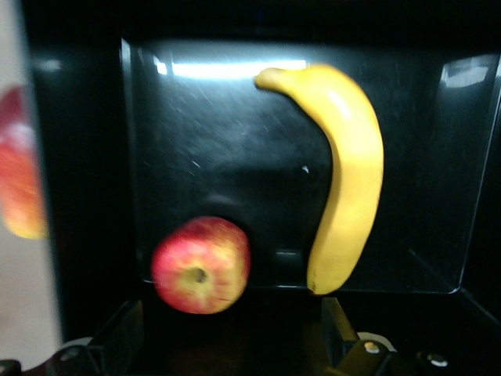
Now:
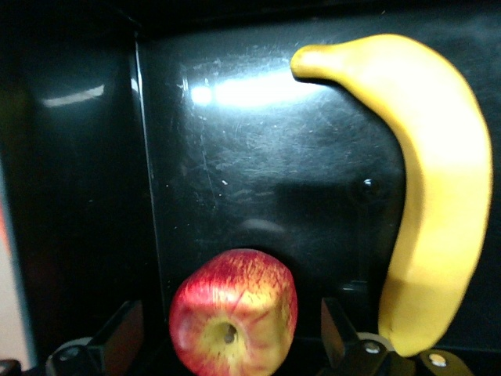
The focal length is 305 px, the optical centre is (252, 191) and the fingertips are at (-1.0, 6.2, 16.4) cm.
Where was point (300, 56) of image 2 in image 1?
[261, 71]
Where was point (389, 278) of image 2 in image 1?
[316, 240]
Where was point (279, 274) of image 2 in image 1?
[239, 235]
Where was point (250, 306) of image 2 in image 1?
[217, 256]
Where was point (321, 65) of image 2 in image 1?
[278, 81]
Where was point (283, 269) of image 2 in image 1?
[241, 232]
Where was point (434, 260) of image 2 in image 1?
[345, 226]
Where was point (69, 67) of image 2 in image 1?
[72, 55]
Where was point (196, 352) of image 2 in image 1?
[175, 290]
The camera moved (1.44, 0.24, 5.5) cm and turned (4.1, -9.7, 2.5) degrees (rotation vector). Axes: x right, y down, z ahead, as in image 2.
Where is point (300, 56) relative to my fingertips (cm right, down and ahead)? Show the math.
Match in image 1: (261, 71)
Lens distortion: small
Without the rotation = (261, 71) rotated by (-4.1, 9.7, -2.5) degrees = (308, 92)
Shift in y = 92 - 56 = 36 px
Pixels from centre = 92 - 191 = -99 px
Depth = (focal length * move down - pixels from centre * move ahead) / shift = (305 * 0.24 - (-99) * 5.5) / 36 = (73.2 - (-544.5)) / 36 = 617.7 / 36 = 17.2 cm
Right of the camera = (x - centre x) * depth / focal length = (300 - 252) * 17.2 / 305 = 2.7 cm
Down from the camera = (y - centre y) * depth / focal length = (56 - 191) * 17.2 / 305 = -7.6 cm
From the fingertips = (right, down, depth) - fingertips = (2.7, -7.6, 17.2) - (-1.0, 6.2, 16.4) = (3.7, -13.8, 0.8) cm
If I closed now, would that point be between the fingertips? no
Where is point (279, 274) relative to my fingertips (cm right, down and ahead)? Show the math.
Match in image 1: (239, 235)
Lens distortion: small
Without the rotation = (239, 235) rotated by (-4.1, 9.7, -2.5) degrees = (293, 257)
Shift in y = 257 - 274 = -17 px
Pixels from centre = 257 - 191 = 66 px
Depth = (focal length * move down - pixels from centre * move ahead) / shift = (305 * 0.24 - 66 * 5.5) / (-17) = (73.2 - 363) / (-17) = -289.8 / (-17) = 17.0 cm
Right of the camera = (x - centre x) * depth / focal length = (279 - 252) * 17.0 / 305 = 1.5 cm
Down from the camera = (y - centre y) * depth / focal length = (274 - 191) * 17.0 / 305 = 4.6 cm
From the fingertips = (right, down, depth) - fingertips = (1.5, 4.6, 17.0) - (-1.0, 6.2, 16.4) = (2.5, -1.6, 0.6) cm
If I closed now, would that point be between the fingertips? maybe
